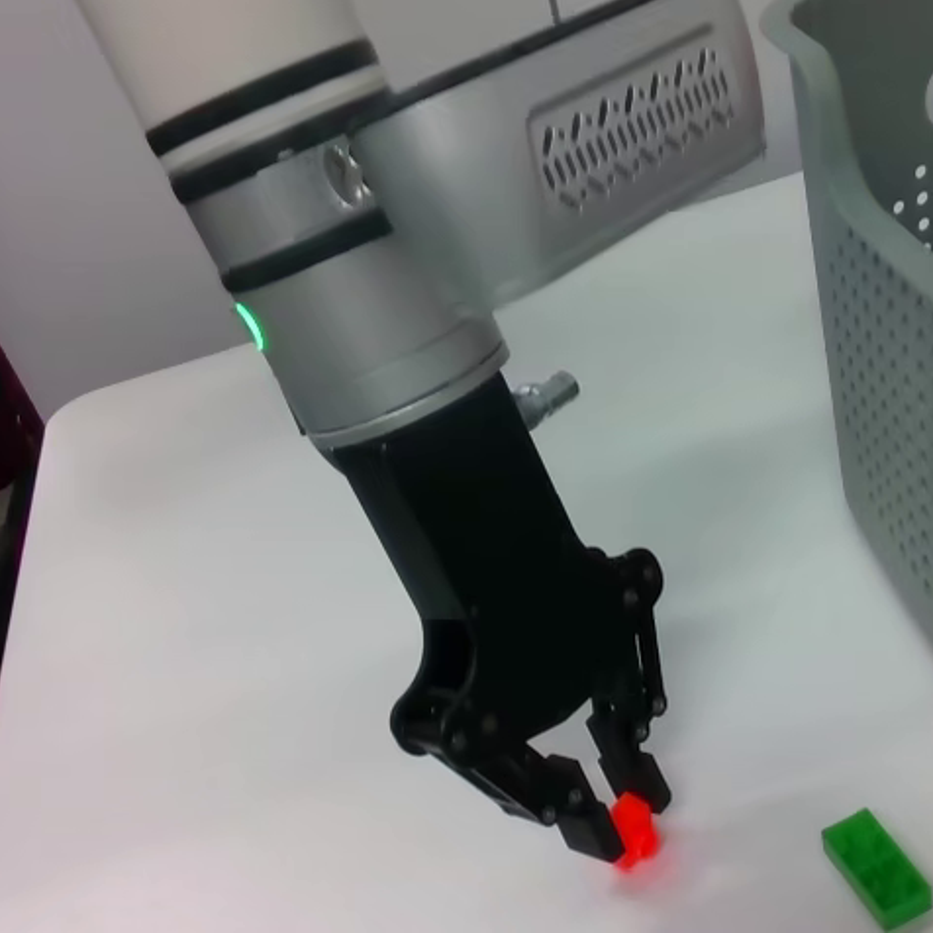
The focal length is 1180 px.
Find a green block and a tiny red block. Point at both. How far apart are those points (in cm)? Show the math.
Green block: at (877, 869), depth ≈ 33.2 cm
Tiny red block: at (634, 816), depth ≈ 35.4 cm
Offset in the image plane ≈ 6.8 cm
Depth offset = 35.4 − 33.2 = 2.2 cm
Straight-line distance = √(offset in the image plane² + depth offset²) = √(6.8² + 2.2²) = 7.1 cm
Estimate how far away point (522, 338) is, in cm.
63.9
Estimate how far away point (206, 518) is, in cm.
55.5
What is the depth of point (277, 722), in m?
0.438
